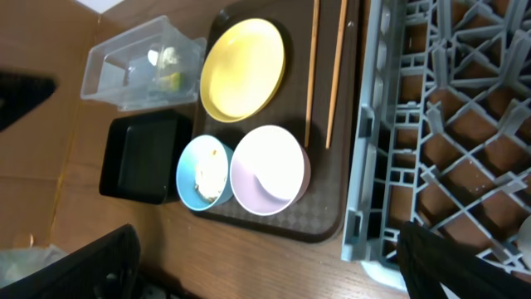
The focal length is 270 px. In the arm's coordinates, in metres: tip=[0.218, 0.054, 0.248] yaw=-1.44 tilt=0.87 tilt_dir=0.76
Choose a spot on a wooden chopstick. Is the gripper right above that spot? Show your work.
Wooden chopstick: at (328, 131)
Spot straight below the gripper: (395, 224)
Offset right in the image ≈ -0.069 m
Offset up in the image ≈ 0.118 m
Image right, in the arm's axes = (cos(yaw), sin(yaw)) = (cos(-1.44), sin(-1.44)) = (0.130, -0.991)
Image up, in the arm's axes = (-sin(yaw), cos(yaw)) = (0.991, 0.130)
Move = offset right × image right + offset up × image up = -0.069 × (0.130, -0.991) + 0.118 × (0.991, 0.130) = (0.108, 0.084) m
Goal = tip + move = (0.218, 0.054) + (0.108, 0.084) = (0.326, 0.138) m
Length of the move = √(0.108² + 0.084²) = 0.137 m
Lined up (within 0.02 m)? 0.137 ≥ 0.02, so no
